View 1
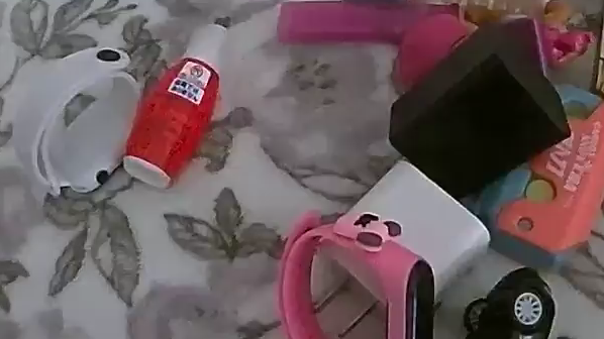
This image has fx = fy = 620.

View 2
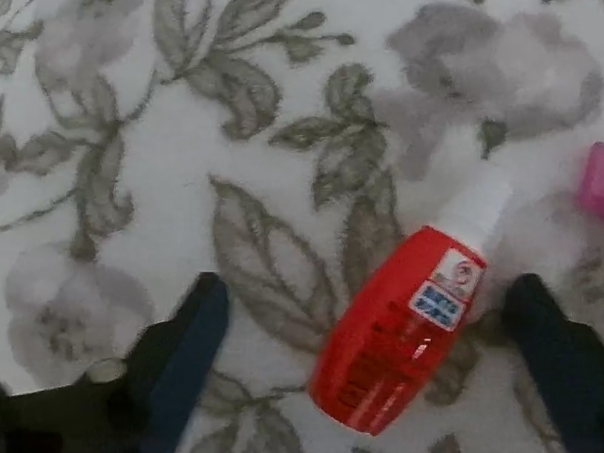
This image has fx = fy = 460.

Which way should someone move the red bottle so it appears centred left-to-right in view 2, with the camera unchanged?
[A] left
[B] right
[A] left
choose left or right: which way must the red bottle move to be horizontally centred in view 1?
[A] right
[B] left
[A] right
